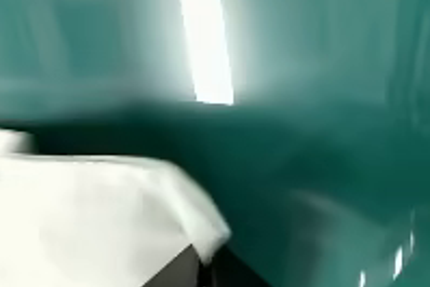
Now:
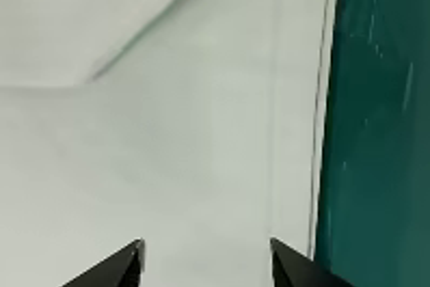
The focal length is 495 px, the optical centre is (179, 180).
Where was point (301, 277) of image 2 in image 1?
on the gripper
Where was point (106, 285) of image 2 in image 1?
on the gripper
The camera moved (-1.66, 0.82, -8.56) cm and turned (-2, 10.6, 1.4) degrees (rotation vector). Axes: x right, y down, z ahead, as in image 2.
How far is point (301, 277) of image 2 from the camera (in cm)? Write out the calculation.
Match in image 1: it moves with the camera, so can't triangulate
Estimated depth ≈ 13.2 cm
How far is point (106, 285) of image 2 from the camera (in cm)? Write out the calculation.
Match in image 1: it moves with the camera, so can't triangulate
Estimated depth ≈ 12.8 cm
